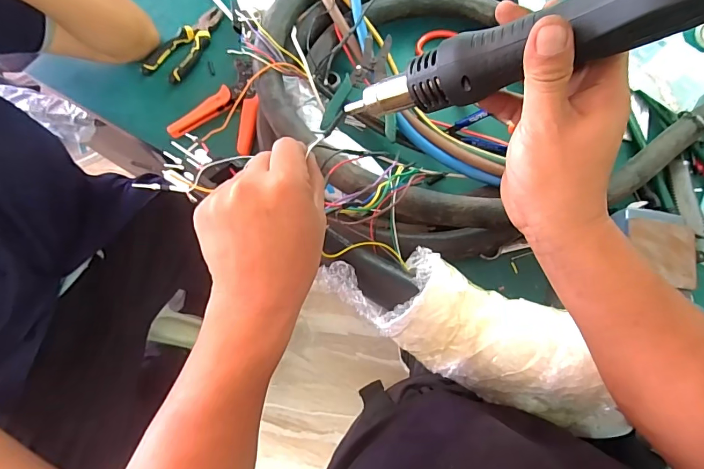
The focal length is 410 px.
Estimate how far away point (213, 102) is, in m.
0.64
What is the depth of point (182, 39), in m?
0.68
